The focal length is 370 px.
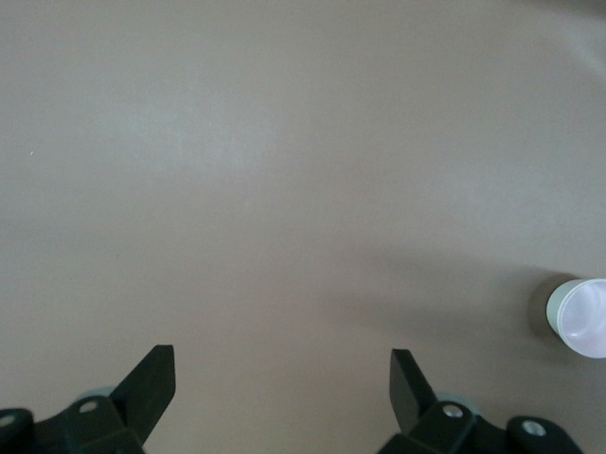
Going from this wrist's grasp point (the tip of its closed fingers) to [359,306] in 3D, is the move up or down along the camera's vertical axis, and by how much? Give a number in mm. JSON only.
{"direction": "down", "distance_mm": 60}

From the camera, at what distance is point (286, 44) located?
0.552 meters

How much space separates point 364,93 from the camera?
0.558m

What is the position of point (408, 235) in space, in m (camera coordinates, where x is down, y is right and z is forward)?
(0.006, 0.162, 0.579)

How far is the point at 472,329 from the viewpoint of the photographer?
0.592 m

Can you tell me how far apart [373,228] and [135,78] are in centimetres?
43.5

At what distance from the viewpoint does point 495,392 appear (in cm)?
60.1

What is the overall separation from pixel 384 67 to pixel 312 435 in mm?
605

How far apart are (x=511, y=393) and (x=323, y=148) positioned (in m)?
0.508

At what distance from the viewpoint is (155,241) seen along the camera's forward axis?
58.5cm

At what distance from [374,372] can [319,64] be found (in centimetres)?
49.5

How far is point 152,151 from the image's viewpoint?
1.871 ft

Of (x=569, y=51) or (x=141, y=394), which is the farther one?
(x=569, y=51)

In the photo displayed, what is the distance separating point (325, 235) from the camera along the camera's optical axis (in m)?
0.580

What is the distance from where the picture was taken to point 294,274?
23.11 inches

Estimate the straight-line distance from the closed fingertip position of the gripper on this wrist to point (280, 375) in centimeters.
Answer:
47.4

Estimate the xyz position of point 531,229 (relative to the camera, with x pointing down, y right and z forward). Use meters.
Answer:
(-0.003, 0.357, 0.575)

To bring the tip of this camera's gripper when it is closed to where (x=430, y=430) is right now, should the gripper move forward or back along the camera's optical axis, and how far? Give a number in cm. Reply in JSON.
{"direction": "back", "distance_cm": 6.4}

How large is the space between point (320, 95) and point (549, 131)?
0.358 metres

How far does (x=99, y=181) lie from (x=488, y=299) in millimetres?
647

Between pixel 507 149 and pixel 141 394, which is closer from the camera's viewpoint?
pixel 141 394

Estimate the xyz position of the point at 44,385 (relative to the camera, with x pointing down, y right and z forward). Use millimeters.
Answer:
(259, -440, 611)

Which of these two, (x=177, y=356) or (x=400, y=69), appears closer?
(x=400, y=69)

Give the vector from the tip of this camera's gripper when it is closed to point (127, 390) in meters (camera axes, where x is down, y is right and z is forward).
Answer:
(-0.011, -0.047, -0.047)

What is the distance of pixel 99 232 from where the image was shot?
584 mm
